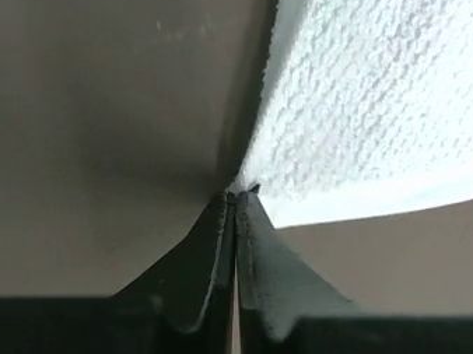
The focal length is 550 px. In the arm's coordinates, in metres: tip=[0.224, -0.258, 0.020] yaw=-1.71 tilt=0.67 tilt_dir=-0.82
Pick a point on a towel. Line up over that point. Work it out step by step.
Towel: at (462, 38)
Spot straight below the gripper: (215, 191)
Error right in the picture ≈ 0.084 m
Error up in the picture ≈ 0.038 m
Picture right, in the arm's axes = (cos(yaw), sin(yaw)) = (cos(-1.71), sin(-1.71)) = (-0.139, -0.990)
Picture up, in the arm's axes = (-sin(yaw), cos(yaw)) = (0.990, -0.139)
Move = error right · picture right + error up · picture up = 0.084 · (-0.139, -0.990) + 0.038 · (0.990, -0.139) = (0.026, -0.088) m
Goal = tip + move = (0.224, -0.258) + (0.026, -0.088) = (0.250, -0.346) m
Distance to move = √(0.026² + (-0.088)²) = 0.092 m
Lined up already (within 0.02 m)? 0.092 ≥ 0.02, so no
